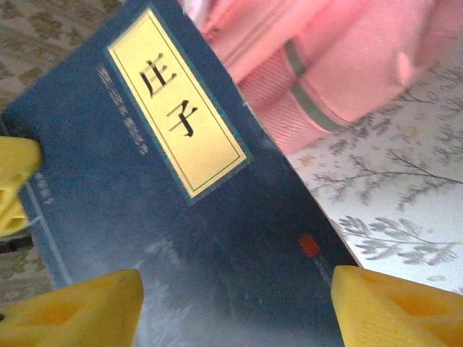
measured distance the pink fabric at (x=360, y=50) to the yellow label at (x=203, y=151) (inches) ... 5
